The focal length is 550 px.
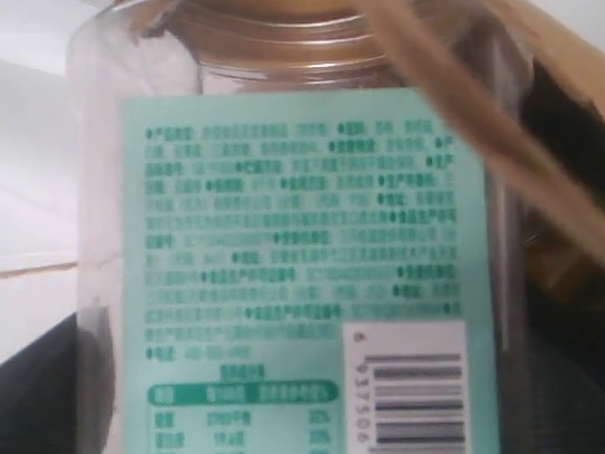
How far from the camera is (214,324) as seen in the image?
3.45 inches

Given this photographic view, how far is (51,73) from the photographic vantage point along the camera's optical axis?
52.8cm

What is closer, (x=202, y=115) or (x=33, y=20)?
(x=202, y=115)

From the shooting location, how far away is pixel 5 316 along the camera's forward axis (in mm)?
450

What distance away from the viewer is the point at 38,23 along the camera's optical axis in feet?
1.750

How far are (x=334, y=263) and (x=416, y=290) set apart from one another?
1.4cm

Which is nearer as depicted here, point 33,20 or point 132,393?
point 132,393

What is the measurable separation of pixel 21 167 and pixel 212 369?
47.4cm

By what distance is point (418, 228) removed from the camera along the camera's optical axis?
0.089 m

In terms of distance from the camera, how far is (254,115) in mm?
90

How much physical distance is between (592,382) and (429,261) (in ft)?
0.096

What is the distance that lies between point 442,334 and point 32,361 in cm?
6.6

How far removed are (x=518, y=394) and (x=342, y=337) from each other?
3.0 cm

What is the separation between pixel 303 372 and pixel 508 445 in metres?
0.032

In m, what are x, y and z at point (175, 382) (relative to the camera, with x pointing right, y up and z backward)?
(-0.020, -0.024, -0.086)

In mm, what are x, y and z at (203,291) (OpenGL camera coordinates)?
(-16, -10, -88)

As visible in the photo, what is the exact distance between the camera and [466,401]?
0.282 feet

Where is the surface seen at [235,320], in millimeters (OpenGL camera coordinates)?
(-11, -15, -88)

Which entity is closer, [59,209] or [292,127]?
[292,127]

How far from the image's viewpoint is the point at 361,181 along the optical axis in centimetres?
8.9

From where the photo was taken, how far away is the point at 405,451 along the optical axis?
0.086 meters
